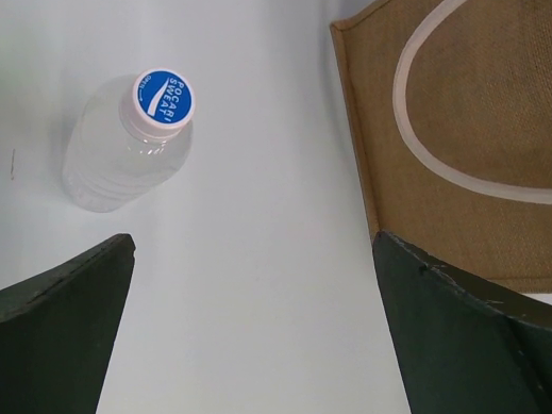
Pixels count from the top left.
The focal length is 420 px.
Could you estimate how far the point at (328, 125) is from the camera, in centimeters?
49.6 centimeters
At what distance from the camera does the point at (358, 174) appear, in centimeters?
51.1 centimeters
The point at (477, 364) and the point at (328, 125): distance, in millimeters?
432 millimeters
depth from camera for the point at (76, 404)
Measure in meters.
0.103 meters
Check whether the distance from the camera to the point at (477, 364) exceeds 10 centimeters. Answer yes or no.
no
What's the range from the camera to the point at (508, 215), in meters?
0.363 meters
